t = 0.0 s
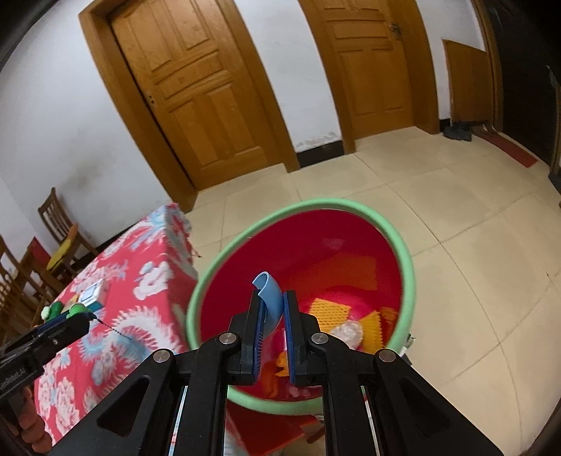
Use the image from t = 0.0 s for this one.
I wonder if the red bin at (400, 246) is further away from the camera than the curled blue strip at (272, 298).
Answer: yes
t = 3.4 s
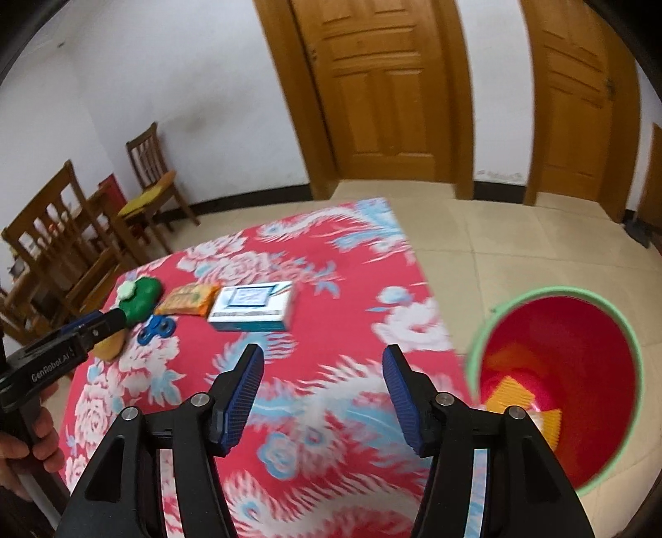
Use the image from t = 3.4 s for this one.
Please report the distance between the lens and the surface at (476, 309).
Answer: 0.807 m or so.
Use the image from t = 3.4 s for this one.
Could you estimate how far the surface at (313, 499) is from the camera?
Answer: I'd estimate 0.130 m.
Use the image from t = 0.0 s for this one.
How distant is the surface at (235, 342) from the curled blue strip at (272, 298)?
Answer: Best guess: 0.038 m.
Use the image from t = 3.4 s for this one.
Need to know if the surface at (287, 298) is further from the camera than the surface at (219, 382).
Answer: yes
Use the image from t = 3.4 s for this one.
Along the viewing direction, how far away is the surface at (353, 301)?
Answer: Estimated at 0.248 m.
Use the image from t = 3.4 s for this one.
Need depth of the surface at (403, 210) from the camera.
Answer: Around 1.314 m.
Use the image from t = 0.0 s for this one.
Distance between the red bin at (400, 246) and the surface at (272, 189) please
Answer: Around 1.287 m.
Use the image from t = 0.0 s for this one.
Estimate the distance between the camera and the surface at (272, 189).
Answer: The depth is 1.410 m.
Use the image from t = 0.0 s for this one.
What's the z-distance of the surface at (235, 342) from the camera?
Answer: The camera is 0.073 m from the surface at (235, 342).
